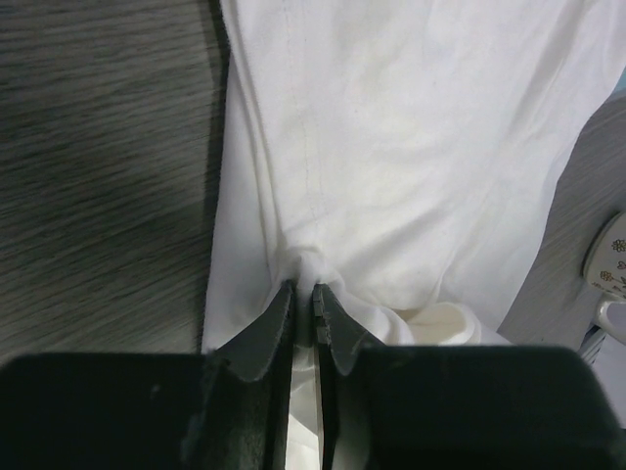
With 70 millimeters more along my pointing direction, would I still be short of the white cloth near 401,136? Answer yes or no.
No.
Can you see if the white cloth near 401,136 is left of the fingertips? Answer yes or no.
No.
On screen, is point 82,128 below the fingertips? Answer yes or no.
No.
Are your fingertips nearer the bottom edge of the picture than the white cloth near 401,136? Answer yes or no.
Yes.
